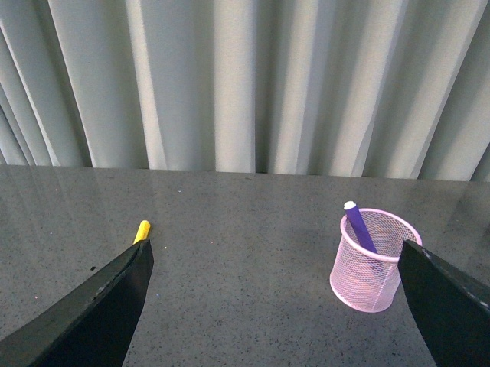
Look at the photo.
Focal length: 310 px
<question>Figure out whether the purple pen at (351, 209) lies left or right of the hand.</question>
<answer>right</answer>
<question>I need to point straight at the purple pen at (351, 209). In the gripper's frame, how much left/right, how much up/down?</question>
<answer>11.7 centimetres to the right, then 13.3 centimetres down</answer>
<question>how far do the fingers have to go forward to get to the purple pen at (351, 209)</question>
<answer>22.2 centimetres</answer>
